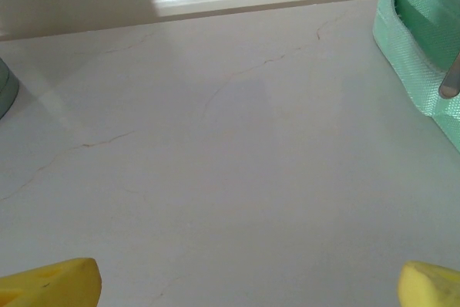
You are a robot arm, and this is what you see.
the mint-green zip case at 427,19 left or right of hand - right
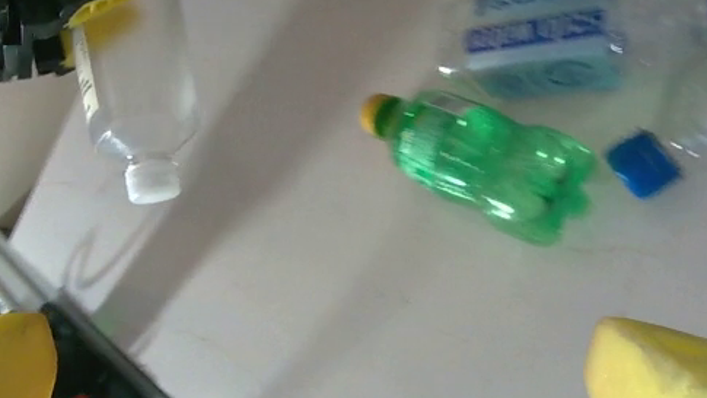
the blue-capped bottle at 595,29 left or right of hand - right
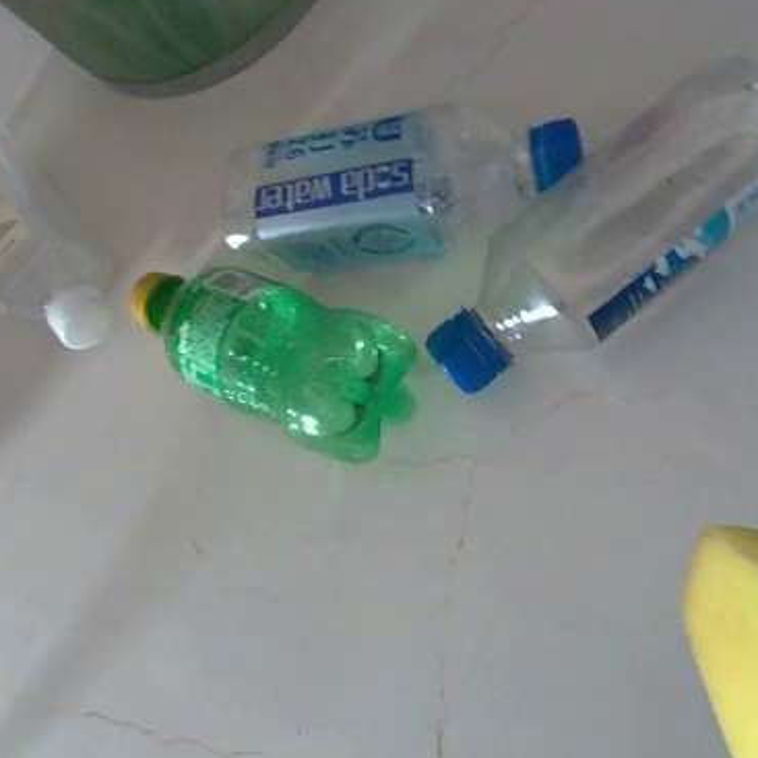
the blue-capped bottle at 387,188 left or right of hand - right
